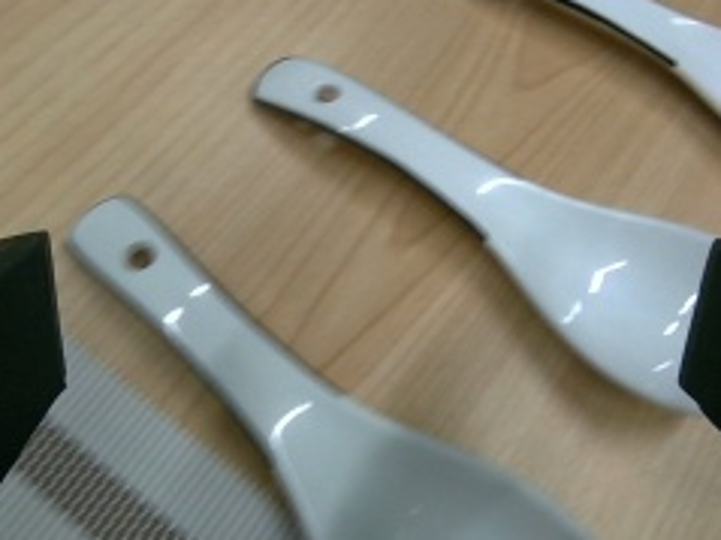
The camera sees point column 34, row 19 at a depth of 164 millimetres.
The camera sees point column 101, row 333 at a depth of 140 millimetres.
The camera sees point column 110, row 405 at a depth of 135 millimetres.
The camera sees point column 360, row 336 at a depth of 148 millimetres.
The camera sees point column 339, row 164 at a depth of 162 millimetres.
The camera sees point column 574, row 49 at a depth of 185 millimetres.
